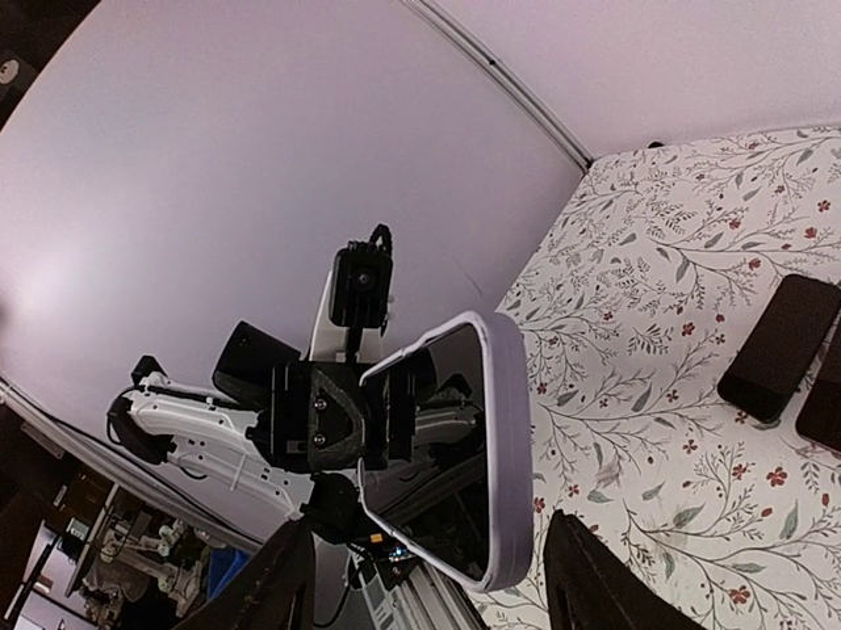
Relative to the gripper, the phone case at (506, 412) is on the right.
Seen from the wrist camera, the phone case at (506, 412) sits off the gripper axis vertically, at 0.02 m up.
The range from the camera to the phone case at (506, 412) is 0.10 m.
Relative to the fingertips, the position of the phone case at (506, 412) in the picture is higher.
